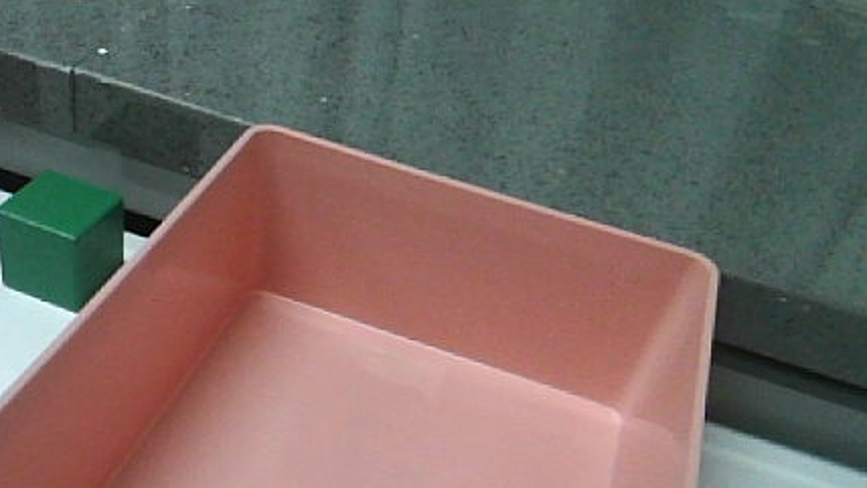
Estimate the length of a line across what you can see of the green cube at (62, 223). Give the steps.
Actual size ≈ 6.6 cm
Opposite edges: (38, 298), (77, 181)
Size in pixels = sqrt((77 - 38)^2 + (298 - 181)^2) = 123 px
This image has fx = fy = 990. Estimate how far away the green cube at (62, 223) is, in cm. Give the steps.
Distance from the camera = focal length * actual size / size in pixels = 990 * 6.6 / 123 = 53.1 cm
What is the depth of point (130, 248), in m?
0.578
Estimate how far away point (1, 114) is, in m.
0.566
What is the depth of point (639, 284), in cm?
48.2
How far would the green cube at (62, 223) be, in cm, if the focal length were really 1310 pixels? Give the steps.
Distance from the camera = focal length * actual size / size in pixels = 1310 * 6.6 / 123 = 70.3 cm
